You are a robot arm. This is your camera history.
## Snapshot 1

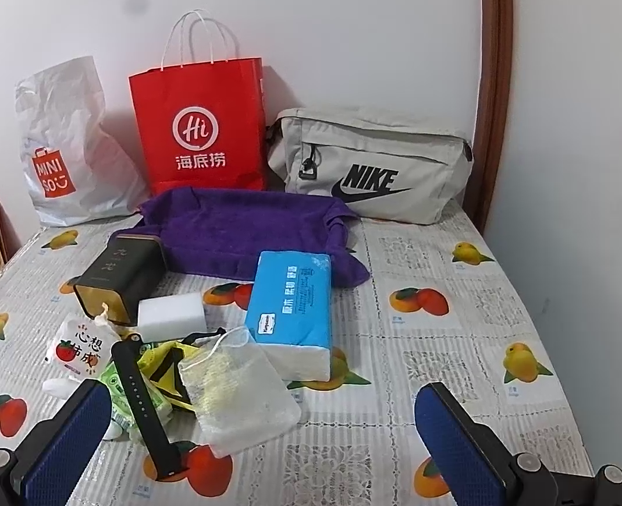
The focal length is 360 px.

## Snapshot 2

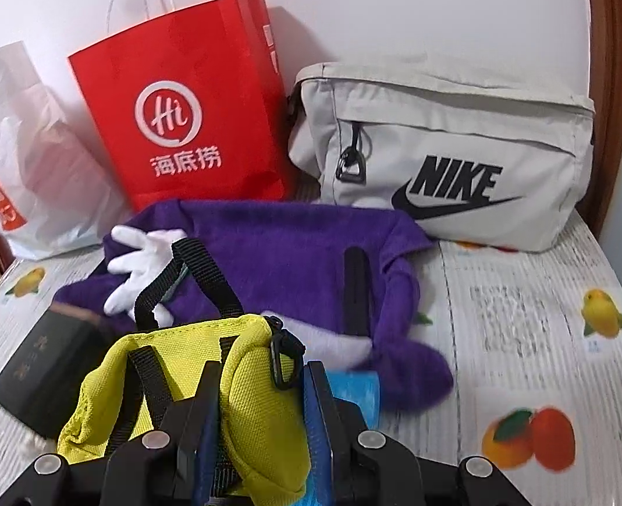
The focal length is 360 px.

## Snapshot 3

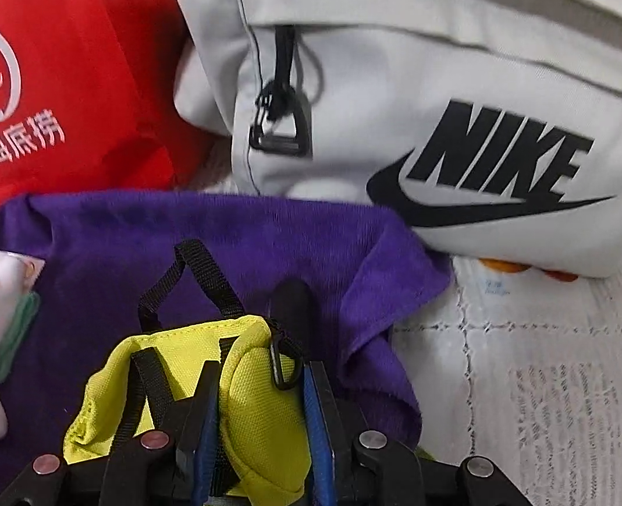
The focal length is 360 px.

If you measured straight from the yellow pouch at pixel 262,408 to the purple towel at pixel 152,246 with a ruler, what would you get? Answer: Around 158 millimeters, point to point.
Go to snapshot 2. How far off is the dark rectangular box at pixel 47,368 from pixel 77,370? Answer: Close to 27 millimeters.
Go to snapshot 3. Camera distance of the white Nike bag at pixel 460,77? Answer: Roughly 130 millimeters from the viewpoint.
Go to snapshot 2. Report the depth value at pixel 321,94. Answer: The depth is 349 millimeters.
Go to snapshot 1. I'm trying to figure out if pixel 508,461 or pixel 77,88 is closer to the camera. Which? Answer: Looks like pixel 508,461.
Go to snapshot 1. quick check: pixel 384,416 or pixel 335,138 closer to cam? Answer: Going with pixel 384,416.
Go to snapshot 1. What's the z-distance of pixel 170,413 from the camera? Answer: Estimated at 294 millimeters.
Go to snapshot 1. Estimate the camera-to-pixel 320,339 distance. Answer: It's about 335 millimeters away.
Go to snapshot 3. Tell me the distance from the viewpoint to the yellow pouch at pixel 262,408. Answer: Roughly 102 millimeters.
